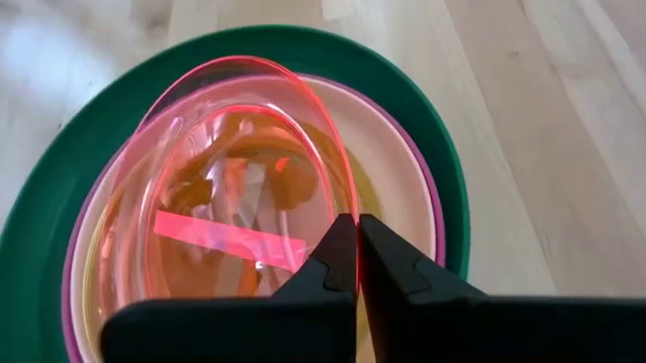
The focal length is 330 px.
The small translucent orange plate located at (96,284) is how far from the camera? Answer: 16.1 centimeters.
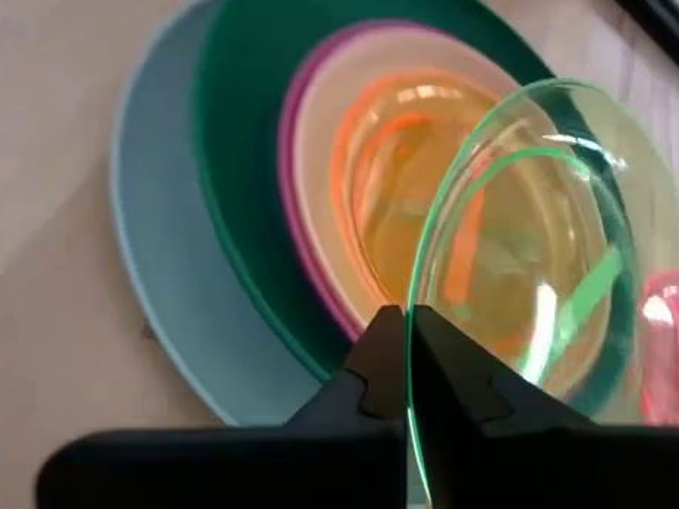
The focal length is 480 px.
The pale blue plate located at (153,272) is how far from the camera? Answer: 15.9 centimeters.
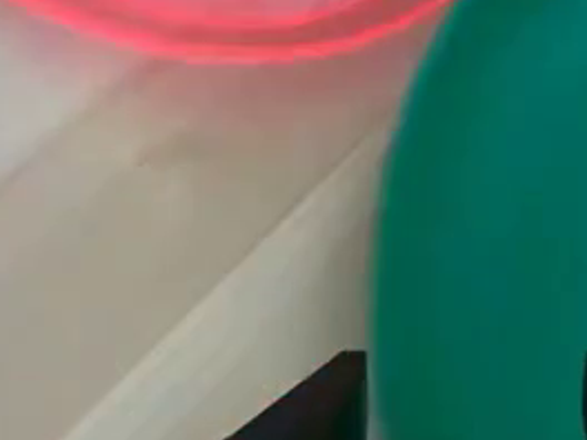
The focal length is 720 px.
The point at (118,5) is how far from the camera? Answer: 17.5 centimeters.
